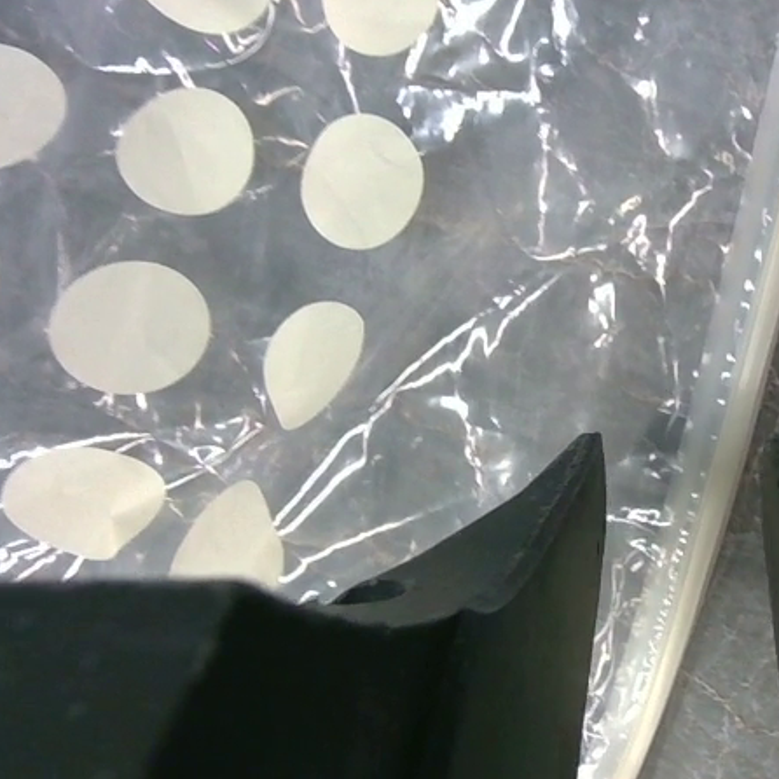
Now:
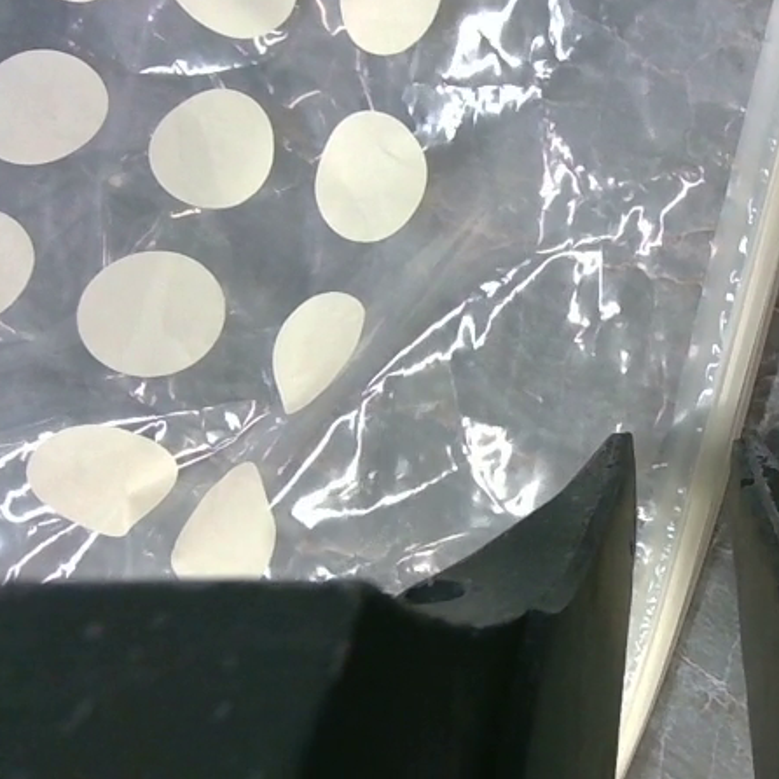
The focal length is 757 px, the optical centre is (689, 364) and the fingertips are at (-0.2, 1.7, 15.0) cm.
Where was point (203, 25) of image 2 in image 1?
[169, 18]
